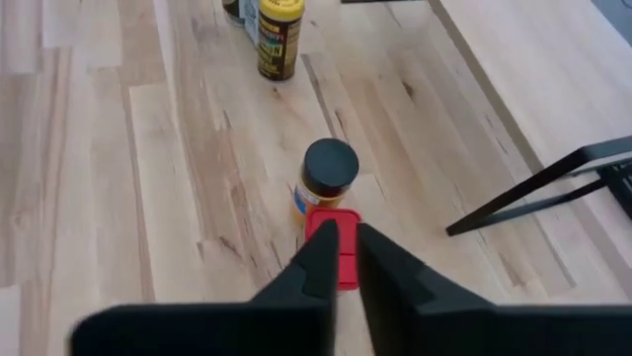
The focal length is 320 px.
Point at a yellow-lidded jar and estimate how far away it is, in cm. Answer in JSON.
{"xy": [277, 20], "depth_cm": 33.5}
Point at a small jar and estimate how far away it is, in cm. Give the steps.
Pixel: (330, 167)
Opposite edges: (300, 175), (347, 190)
Size in pixels = √((347 - 300)² + (190 - 175)²) = 49 px
True size ≈ 4.0 cm
Distance from the camera = focal length · true size / size in pixels = 320 · 4.0 / 49 = 26.1 cm
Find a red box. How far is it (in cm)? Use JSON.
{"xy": [348, 218], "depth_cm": 27.0}
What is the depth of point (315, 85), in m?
0.430
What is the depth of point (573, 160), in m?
0.219
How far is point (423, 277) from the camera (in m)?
0.068
